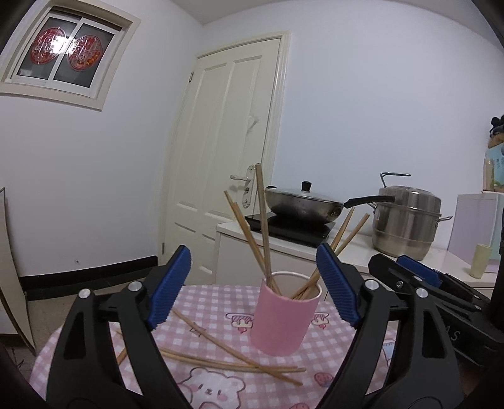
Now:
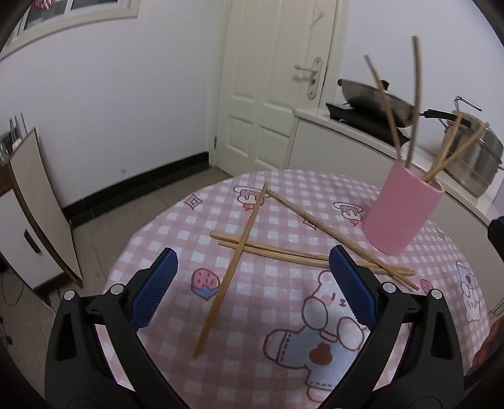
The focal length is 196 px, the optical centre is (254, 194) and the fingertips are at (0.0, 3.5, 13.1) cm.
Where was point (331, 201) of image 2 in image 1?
[224, 313]
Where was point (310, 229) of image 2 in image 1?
[194, 336]
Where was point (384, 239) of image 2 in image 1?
[271, 343]
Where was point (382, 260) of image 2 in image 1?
[262, 361]
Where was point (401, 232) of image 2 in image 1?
[287, 337]
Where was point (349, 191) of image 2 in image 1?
[248, 302]
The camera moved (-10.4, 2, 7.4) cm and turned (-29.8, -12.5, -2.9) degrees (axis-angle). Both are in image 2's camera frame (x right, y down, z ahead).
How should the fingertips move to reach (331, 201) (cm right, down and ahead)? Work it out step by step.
Same point in image 1: (224, 313)
Lens distortion: too large to triangulate
Depth by eye ≈ 28.7 cm
Right of the camera ≈ 11.9 cm
Down from the camera ≈ 1.0 cm
From the fingertips = (right, down, depth) - fingertips = (11.9, 1.0, 28.7) - (0.0, 3.5, 13.1) = (11.9, -2.5, 15.6) cm
Is that point where the fingertips would close? no
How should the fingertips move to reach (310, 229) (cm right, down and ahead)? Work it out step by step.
Same point in image 1: (194, 336)
Lens distortion: too large to triangulate
Depth by eye ≈ 23.1 cm
Right of the camera ≈ 6.9 cm
Down from the camera ≈ 4.3 cm
From the fingertips = (right, down, depth) - fingertips = (6.9, 4.3, 23.1) - (0.0, 3.5, 13.1) = (6.9, 0.8, 10.0) cm
Is that point where the fingertips would close? no
